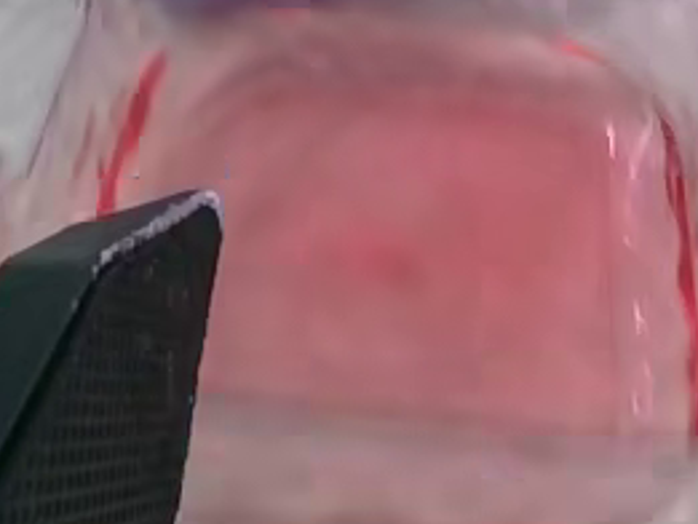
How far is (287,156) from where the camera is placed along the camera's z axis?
0.27 m

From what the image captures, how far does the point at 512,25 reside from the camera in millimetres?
283

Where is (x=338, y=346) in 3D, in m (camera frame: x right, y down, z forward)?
(-0.002, 0.019, 0.247)

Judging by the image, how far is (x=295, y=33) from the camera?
28.2 cm

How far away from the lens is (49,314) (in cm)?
7.3

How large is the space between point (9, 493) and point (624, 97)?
24.5 centimetres

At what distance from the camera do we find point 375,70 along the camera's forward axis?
28.1cm

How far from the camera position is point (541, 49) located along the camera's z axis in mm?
283

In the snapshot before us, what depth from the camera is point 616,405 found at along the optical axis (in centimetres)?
23.7

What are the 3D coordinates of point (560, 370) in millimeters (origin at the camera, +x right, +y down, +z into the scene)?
(49, 25, 241)

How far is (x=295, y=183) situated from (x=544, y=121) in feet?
0.22

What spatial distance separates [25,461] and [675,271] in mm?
215

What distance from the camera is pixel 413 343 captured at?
246 millimetres

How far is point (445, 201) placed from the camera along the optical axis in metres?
0.27

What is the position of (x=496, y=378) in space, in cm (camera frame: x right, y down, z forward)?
(3.4, 2.6, 24.1)
